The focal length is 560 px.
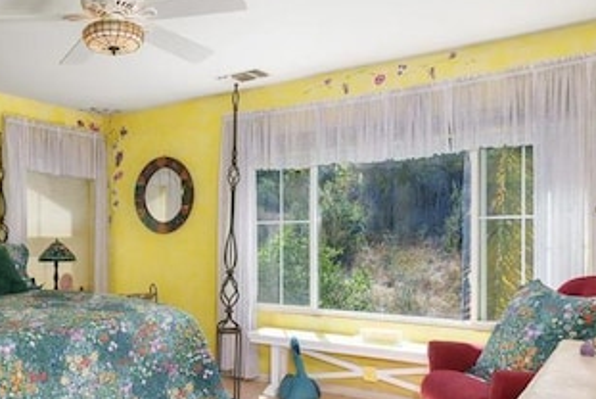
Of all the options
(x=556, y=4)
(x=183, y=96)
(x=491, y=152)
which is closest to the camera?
(x=556, y=4)

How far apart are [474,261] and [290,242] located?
1406 mm

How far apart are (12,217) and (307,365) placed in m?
2.77

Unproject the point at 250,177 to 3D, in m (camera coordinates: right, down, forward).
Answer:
(-0.43, -0.18, 4.75)

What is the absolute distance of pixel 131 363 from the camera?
2718 millimetres

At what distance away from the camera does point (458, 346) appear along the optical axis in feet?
10.2

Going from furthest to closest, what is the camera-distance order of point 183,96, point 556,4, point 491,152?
1. point 183,96
2. point 491,152
3. point 556,4

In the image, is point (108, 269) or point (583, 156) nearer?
point (583, 156)

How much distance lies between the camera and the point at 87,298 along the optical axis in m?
3.25

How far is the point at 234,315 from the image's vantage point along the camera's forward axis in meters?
4.63

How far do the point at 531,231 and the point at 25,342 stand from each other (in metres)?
3.17

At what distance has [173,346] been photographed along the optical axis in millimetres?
3007

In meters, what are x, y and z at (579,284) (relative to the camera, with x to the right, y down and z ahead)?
(1.42, 0.45, 3.24)

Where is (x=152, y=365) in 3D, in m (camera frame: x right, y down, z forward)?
(-0.78, 0.88, 2.85)

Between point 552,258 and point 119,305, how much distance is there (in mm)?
2598

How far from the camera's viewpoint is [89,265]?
536 cm

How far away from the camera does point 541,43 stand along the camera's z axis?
391 cm

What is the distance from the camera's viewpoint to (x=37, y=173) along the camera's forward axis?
16.0ft

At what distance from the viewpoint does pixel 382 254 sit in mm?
4443

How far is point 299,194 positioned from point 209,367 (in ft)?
6.28

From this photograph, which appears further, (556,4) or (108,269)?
(108,269)

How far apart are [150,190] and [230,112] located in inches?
45.7

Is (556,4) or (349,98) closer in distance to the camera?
(556,4)
